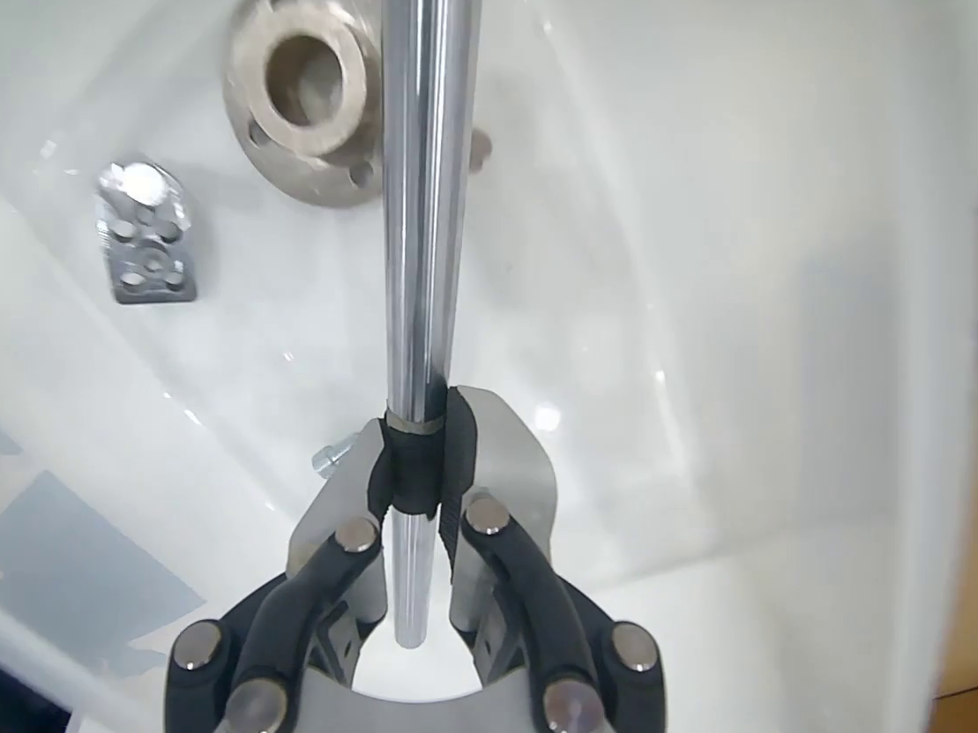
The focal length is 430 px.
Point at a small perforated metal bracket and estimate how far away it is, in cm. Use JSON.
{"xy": [146, 235], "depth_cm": 13.3}
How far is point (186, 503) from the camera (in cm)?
20.4
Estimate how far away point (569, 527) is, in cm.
19.2
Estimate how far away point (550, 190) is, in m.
0.123
